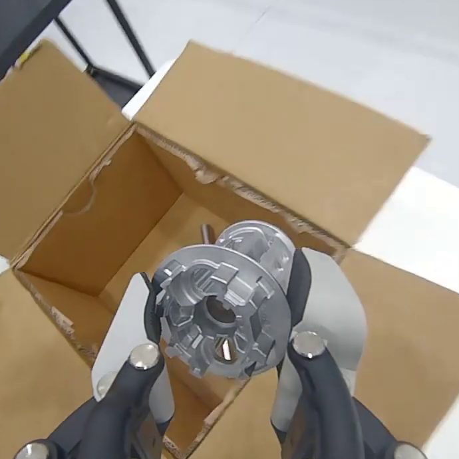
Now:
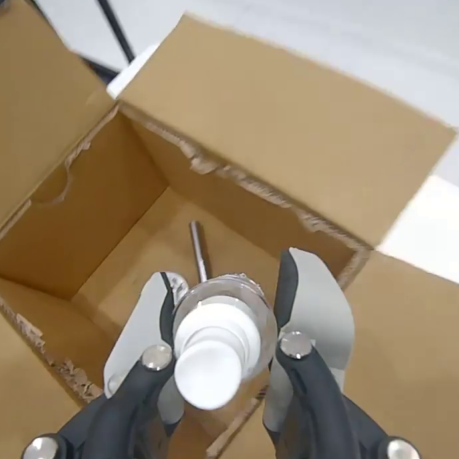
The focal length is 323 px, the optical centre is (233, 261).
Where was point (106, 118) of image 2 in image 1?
[123, 138]
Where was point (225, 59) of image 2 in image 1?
[223, 81]
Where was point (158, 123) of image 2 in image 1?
[167, 141]
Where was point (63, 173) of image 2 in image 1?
[88, 186]
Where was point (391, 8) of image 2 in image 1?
[408, 2]
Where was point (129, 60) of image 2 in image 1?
[148, 75]
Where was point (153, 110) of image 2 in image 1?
[162, 129]
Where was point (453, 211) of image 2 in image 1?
[448, 209]
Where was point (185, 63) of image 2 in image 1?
[189, 86]
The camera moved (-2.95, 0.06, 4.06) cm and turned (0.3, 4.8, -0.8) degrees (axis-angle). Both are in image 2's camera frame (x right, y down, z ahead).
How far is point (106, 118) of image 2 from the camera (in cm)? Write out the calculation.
Same point in image 1: (123, 138)
Lens distortion: too large to triangulate
Depth ≈ 34.0 cm
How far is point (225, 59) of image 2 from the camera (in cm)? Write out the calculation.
Same point in image 1: (223, 81)
Lens distortion: too large to triangulate
Depth ≈ 31.2 cm
